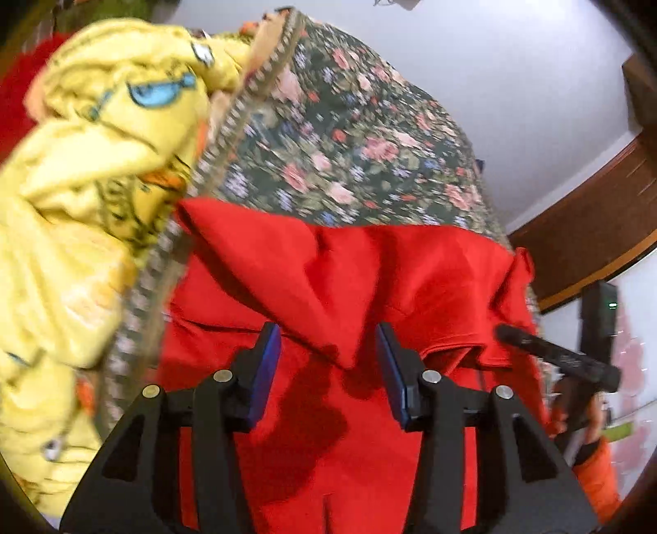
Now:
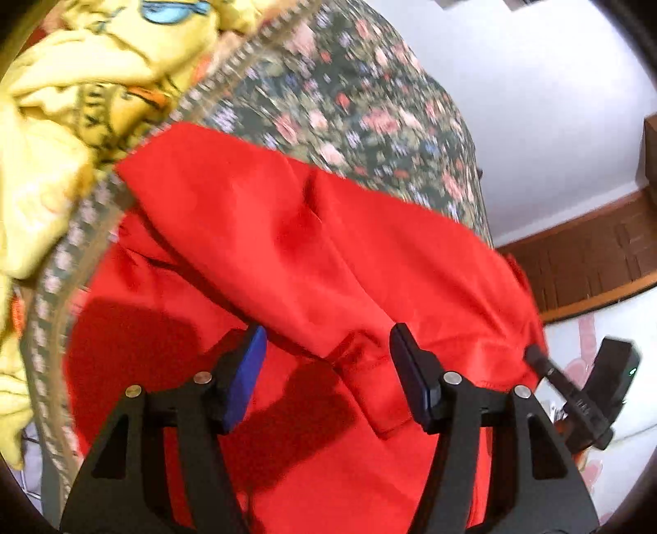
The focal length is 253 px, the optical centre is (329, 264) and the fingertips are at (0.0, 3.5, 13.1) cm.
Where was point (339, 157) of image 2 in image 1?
[348, 194]
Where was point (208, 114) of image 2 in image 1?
[222, 183]
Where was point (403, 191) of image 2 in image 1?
[412, 215]
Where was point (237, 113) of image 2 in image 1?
[247, 176]
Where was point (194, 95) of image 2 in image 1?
[203, 167]
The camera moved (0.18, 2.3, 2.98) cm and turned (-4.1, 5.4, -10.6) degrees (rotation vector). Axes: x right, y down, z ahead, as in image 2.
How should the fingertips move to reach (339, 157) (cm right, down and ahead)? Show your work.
Match in image 1: (348, 194)
Lens distortion: too large to triangulate
Depth by eye ≈ 32.2 cm
Right of the camera ≈ 1.4 cm
Down from the camera ≈ -14.7 cm
Offset = (right, down, depth) - fingertips = (1.4, -14.7, 32.2) - (0.0, 3.5, 13.1) = (1.4, -18.2, 19.1) cm
Would the fingertips close on that exact spot? no
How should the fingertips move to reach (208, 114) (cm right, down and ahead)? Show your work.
Match in image 1: (222, 183)
Lens distortion: too large to triangulate
Depth by eye ≈ 20.3 cm
Right of the camera ≈ -12.3 cm
Down from the camera ≈ -15.3 cm
Offset = (right, down, depth) - fingertips = (-12.3, -15.3, 20.3) - (0.0, 3.5, 13.1) = (-12.3, -18.8, 7.2) cm
Would the fingertips close on that exact spot? no
